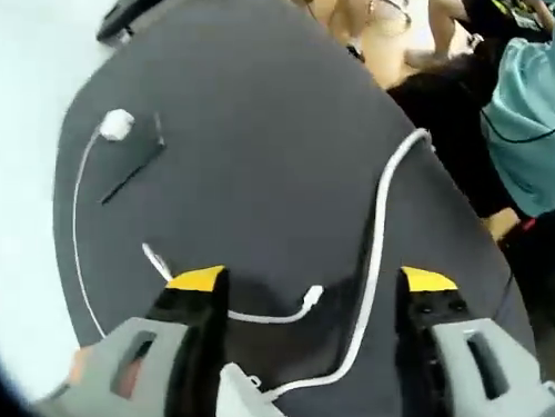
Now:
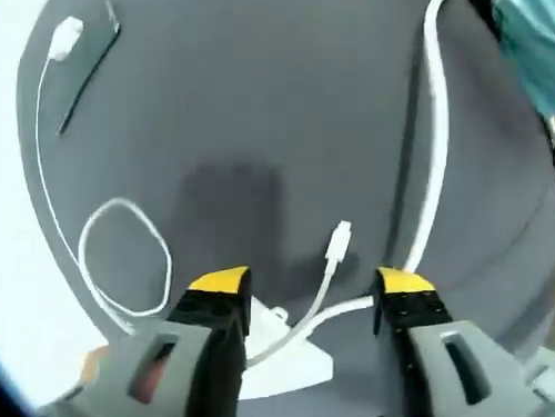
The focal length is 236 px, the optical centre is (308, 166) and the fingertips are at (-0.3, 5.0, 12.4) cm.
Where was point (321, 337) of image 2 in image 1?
[286, 406]
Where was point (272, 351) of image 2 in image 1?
[242, 404]
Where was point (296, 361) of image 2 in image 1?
out of view
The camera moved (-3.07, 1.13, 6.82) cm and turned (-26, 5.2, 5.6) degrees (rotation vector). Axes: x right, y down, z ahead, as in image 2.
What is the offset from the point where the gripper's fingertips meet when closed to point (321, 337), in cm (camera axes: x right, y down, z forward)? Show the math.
Same point in image 1: (286, 406)
Lens distortion: too large to triangulate
Estimated depth ≈ 15.8 cm
Right of the camera ≈ 1.1 cm
Down from the camera ≈ 14.2 cm
Offset = (right, down, depth) - fingertips = (1.1, 14.2, 15.8) - (-0.3, 5.0, 12.4) = (1.4, 9.2, 3.4) cm
Is that point where the fingertips would close? no
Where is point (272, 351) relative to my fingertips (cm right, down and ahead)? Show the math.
Same point in image 1: (242, 404)
Lens distortion: too large to triangulate
Estimated depth ≈ 12.9 cm
Right of the camera ≈ -2.6 cm
Down from the camera ≈ 13.3 cm
Offset = (right, down, depth) - fingertips = (-2.6, 13.3, 12.9) - (-0.3, 5.0, 12.4) = (-2.3, 8.3, 0.5) cm
Is that point where the fingertips would close? no
